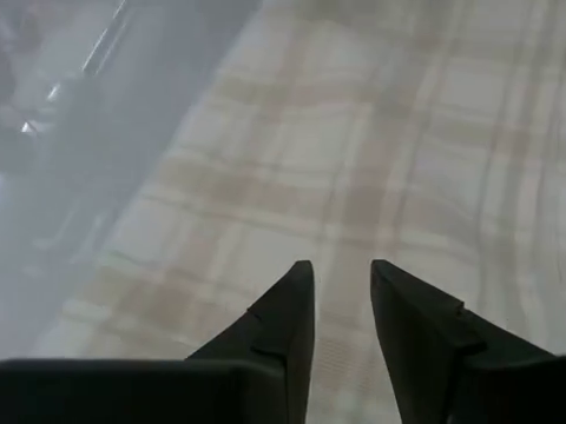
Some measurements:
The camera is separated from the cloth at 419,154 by 228 millimeters.
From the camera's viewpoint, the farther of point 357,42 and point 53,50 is point 53,50.
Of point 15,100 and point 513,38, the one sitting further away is point 15,100.
